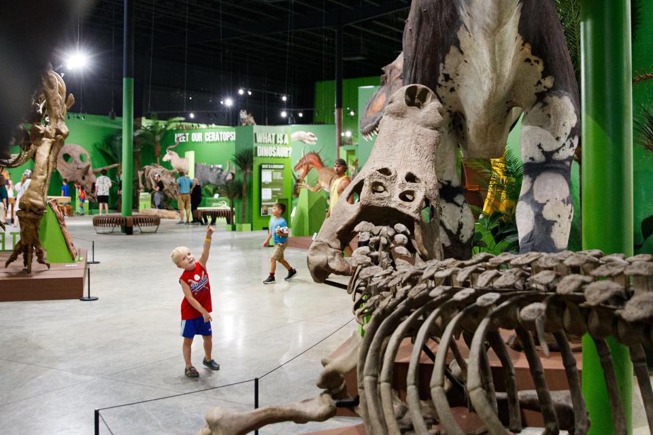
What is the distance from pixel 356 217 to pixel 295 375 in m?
2.60

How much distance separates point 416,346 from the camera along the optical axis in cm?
156

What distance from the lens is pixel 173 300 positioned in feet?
24.3

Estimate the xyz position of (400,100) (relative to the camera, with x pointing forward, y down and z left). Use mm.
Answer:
(2473, -471, -301)

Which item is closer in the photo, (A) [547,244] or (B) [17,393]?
(A) [547,244]

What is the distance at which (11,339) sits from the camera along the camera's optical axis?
218 inches

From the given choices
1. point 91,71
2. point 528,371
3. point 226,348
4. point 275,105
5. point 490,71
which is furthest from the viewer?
point 275,105

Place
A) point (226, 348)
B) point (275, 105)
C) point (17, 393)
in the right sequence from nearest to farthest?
point (17, 393) < point (226, 348) < point (275, 105)

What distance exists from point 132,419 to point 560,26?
2.97 metres

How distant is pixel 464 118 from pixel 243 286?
5902mm

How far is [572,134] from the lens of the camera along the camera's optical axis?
8.67 feet

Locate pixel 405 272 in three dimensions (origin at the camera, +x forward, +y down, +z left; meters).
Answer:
(1.91, 0.17, -0.24)

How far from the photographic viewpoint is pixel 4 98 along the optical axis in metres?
0.56

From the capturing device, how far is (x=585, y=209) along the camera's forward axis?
218cm

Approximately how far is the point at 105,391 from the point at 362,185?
2.84m

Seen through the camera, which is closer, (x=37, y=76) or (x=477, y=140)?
(x=37, y=76)

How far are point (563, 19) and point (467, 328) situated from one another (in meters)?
4.83

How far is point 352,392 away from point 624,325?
2.54 m

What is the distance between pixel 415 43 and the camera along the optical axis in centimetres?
273

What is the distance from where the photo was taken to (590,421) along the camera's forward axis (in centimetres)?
198

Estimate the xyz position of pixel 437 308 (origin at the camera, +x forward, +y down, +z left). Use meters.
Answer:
(1.66, 0.25, -0.30)

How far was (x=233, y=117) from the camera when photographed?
30359mm

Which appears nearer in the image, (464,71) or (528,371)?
(464,71)
